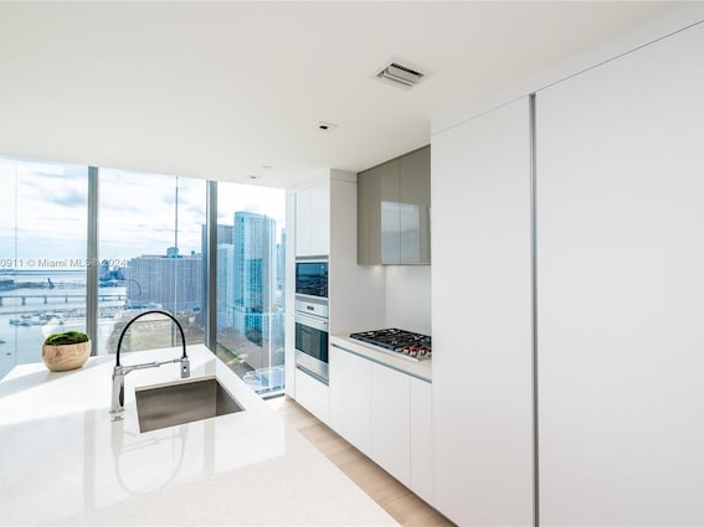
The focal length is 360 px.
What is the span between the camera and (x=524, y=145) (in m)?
1.71

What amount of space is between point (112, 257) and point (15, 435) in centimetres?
254

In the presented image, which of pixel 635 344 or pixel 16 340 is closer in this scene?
pixel 635 344

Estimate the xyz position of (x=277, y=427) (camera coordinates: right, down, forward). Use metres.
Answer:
(-0.28, 0.62, 1.38)

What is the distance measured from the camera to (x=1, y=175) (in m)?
3.10

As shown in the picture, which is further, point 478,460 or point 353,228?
point 353,228

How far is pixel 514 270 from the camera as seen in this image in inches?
69.1

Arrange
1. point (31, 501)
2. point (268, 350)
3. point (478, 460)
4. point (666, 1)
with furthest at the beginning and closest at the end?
point (268, 350), point (478, 460), point (666, 1), point (31, 501)

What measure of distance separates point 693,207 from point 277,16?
5.23ft

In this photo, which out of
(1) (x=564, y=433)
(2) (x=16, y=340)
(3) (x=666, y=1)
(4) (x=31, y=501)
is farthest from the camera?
(2) (x=16, y=340)

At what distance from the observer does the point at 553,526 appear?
159cm

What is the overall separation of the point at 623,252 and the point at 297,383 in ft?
10.9

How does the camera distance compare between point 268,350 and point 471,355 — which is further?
point 268,350

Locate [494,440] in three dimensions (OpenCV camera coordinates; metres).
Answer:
(0.73, 0.91, 1.84)

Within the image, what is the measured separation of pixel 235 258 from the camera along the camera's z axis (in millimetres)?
4176

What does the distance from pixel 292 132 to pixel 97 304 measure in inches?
103

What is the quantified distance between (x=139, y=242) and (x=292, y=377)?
2083 mm

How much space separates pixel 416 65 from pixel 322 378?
2.78 meters

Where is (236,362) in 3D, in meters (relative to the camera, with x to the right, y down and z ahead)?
(-1.32, 1.14, 4.22)

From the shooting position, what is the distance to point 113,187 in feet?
11.6

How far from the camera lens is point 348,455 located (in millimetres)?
2990

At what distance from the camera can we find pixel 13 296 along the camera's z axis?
125 inches

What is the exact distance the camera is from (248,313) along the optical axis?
14.0ft
